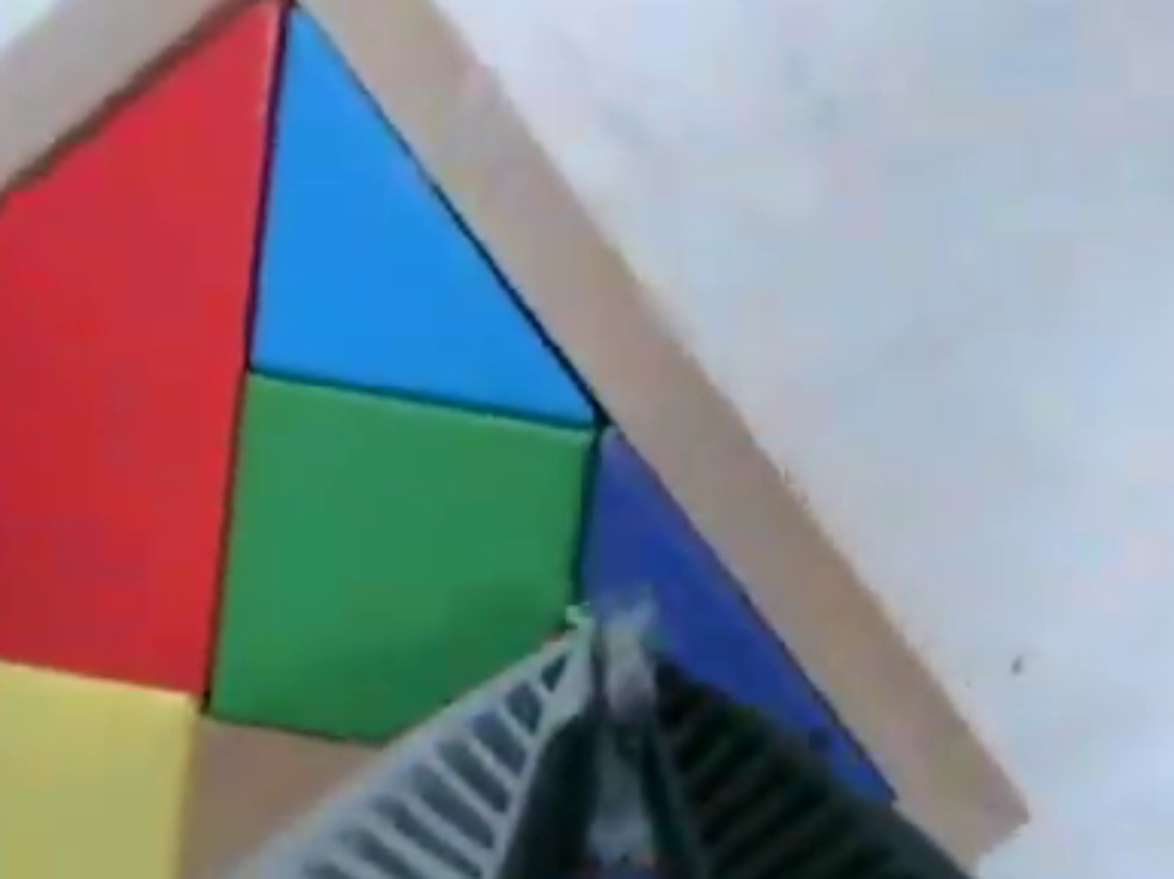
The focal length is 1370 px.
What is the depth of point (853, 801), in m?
0.103
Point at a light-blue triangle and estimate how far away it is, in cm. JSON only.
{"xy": [378, 296], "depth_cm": 12.9}
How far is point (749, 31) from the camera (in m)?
0.132
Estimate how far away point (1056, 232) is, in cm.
13.4
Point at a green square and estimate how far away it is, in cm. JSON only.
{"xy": [399, 527], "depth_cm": 13.2}
